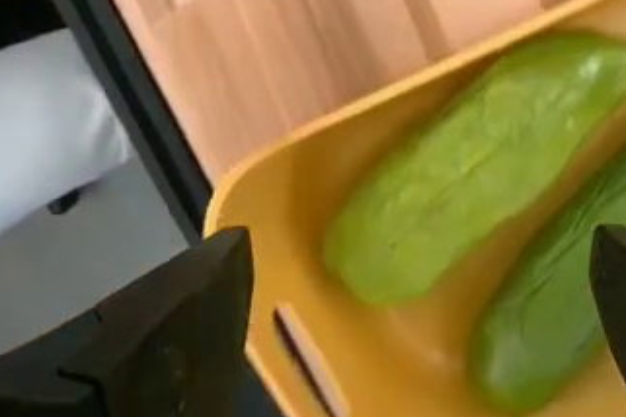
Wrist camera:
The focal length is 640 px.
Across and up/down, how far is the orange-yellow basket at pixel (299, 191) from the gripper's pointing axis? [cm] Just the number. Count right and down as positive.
-3.4, 3.8

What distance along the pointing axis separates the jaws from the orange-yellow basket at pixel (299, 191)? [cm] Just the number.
10.8

